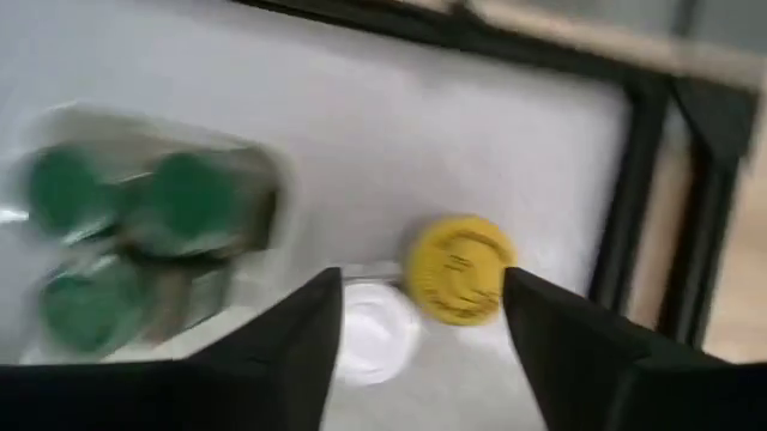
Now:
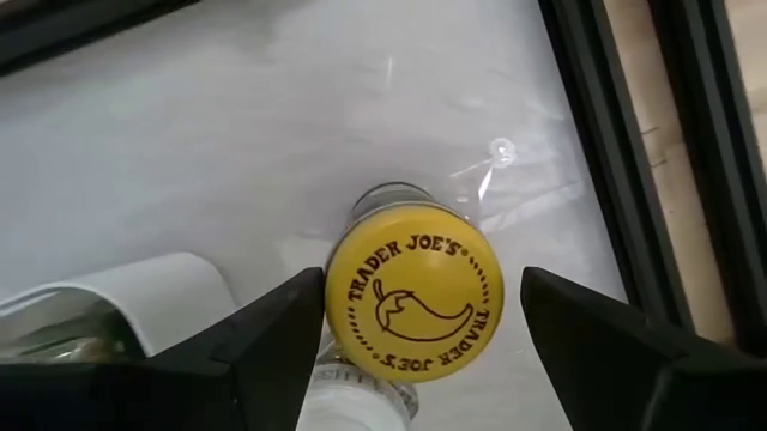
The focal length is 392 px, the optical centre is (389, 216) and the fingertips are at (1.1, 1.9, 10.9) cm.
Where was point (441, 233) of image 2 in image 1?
[493, 238]
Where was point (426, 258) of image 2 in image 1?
[480, 247]
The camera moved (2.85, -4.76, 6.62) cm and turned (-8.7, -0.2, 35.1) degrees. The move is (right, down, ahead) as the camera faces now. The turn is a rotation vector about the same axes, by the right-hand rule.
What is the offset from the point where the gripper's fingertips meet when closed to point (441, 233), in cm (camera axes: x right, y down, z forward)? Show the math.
Same point in image 1: (493, 238)
Lens distortion: small
Without the rotation = (493, 238) rotated by (8.7, 0.2, -35.1) degrees = (472, 117)
Parallax in y = 117 - 233 = -116 px
Pixels from centre = 117 - 216 = -99 px
Depth = (focal length * move down - pixels from centre * move ahead) / parallax = (392 * (-4.76) - (-99) * 6.62) / (-116) = (-1865.92 - (-655.38)) / (-116) = -1210.54 / (-116) = 10.4 cm
Right of the camera = (x - centre x) * depth / focal length = (441 - 389) * 10.4 / 392 = 1.4 cm
Down from the camera = (y - centre y) * depth / focal length = (233 - 216) * 10.4 / 392 = 0.5 cm
From the fingertips = (right, down, depth) - fingertips = (1.4, 0.5, 10.4) - (1.1, 1.9, 10.9) = (0.3, -1.4, -0.5) cm
Between the fingers? maybe
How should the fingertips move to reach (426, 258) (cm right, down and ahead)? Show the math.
Same point in image 1: (480, 247)
Lens distortion: small
Without the rotation = (480, 247) rotated by (8.7, 0.2, -35.1) degrees = (466, 132)
Parallax in y = 132 - 258 = -126 px
Pixels from centre = 132 - 216 = -84 px
Depth = (focal length * move down - pixels from centre * move ahead) / parallax = (392 * (-4.76) - (-84) * 6.62) / (-126) = (-1865.92 - (-556.08)) / (-126) = -1309.84 / (-126) = 10.4 cm
Right of the camera = (x - centre x) * depth / focal length = (426 - 389) * 10.4 / 392 = 1.0 cm
Down from the camera = (y - centre y) * depth / focal length = (258 - 216) * 10.4 / 392 = 1.1 cm
From the fingertips = (right, down, depth) - fingertips = (1.0, 1.1, 10.4) - (1.1, 1.9, 10.9) = (-0.1, -0.8, -0.5) cm
Between the fingers? yes
